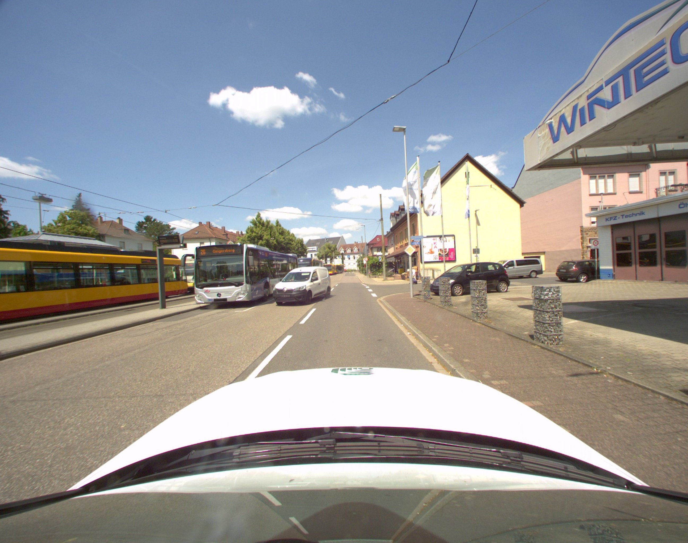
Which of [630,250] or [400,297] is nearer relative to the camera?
[400,297]

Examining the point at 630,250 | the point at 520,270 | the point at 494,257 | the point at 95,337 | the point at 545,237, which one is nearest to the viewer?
the point at 95,337

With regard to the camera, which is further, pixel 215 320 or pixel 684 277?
pixel 684 277

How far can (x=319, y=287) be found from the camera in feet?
44.1

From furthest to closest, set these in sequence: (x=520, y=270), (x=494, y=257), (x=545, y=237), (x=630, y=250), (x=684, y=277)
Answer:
(x=545, y=237)
(x=494, y=257)
(x=520, y=270)
(x=630, y=250)
(x=684, y=277)

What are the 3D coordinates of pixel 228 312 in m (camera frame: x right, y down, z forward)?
(-4.85, 1.71, 10.38)

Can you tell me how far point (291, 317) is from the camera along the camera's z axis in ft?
28.7

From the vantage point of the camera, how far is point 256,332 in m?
6.66

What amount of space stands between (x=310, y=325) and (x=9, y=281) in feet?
49.5

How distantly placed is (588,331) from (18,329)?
16386 millimetres

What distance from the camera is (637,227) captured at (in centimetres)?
1362

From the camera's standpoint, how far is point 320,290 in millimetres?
13562

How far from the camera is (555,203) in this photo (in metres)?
31.3

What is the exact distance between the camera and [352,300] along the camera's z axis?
13.1 meters

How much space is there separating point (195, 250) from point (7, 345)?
259 inches

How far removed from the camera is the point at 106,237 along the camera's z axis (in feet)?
176

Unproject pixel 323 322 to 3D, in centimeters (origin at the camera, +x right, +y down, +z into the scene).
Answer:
(-76, 154, 758)

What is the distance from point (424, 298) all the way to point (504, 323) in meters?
5.45

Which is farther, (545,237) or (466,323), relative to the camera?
(545,237)

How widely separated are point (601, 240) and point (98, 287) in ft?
93.8

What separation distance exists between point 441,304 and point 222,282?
941cm

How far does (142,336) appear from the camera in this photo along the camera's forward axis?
6.74 m

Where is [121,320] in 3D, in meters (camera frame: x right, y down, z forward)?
(-7.70, 1.70, 8.71)
